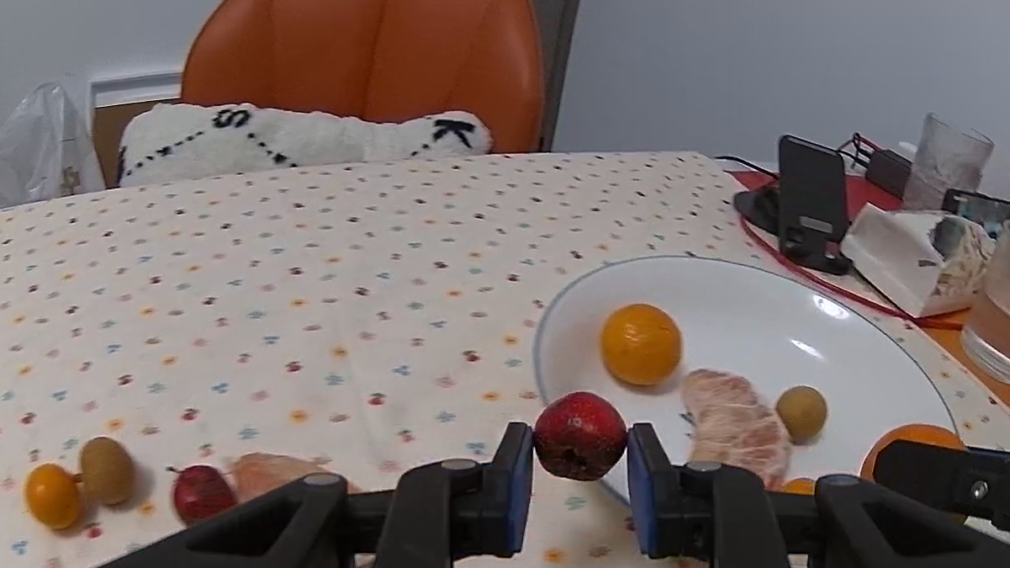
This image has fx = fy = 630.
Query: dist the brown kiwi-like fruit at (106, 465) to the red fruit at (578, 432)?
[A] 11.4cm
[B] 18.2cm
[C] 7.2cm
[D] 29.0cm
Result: [B] 18.2cm
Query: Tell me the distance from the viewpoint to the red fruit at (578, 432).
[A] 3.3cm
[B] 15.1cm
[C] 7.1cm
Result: [B] 15.1cm
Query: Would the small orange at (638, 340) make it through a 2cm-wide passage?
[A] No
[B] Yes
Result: [A] No
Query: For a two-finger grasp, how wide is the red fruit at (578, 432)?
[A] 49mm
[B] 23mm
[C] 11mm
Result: [B] 23mm
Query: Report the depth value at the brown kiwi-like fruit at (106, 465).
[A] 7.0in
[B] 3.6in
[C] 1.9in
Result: [A] 7.0in
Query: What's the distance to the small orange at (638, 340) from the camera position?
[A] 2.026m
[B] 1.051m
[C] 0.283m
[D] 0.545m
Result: [C] 0.283m
